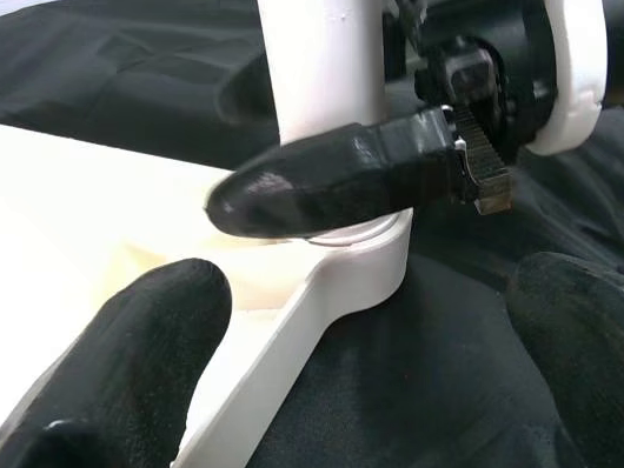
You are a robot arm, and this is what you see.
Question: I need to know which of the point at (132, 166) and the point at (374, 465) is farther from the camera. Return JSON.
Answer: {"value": "point at (132, 166)"}

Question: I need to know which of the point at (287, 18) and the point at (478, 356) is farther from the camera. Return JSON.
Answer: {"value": "point at (478, 356)"}

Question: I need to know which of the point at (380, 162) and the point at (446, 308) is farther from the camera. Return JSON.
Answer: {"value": "point at (446, 308)"}

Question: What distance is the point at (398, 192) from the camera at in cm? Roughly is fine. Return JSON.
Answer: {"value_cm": 12}

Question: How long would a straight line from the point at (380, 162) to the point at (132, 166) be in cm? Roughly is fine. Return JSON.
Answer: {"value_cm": 12}

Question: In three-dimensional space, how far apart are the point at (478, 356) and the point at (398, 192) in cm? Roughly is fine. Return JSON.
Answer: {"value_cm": 10}

